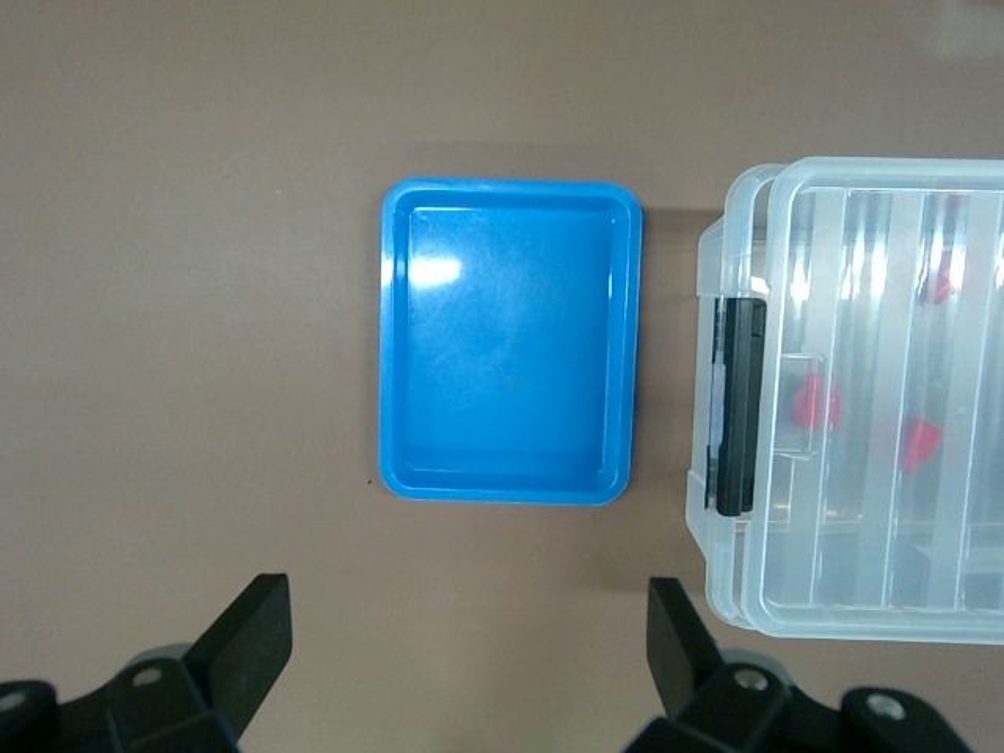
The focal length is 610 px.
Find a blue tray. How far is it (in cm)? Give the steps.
Pixel: (510, 281)
Opposite edges: (503, 500), (513, 180)
Span in pixels = √((513 - 503)² + (500 - 180)²) = 320 px
Actual span ≈ 33.1 cm
Distance = focal length · actual span / span in pixels = 610 · 33.1 / 320 = 63.1 cm
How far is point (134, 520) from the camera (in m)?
0.677
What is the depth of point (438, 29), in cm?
61.8
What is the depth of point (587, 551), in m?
0.680
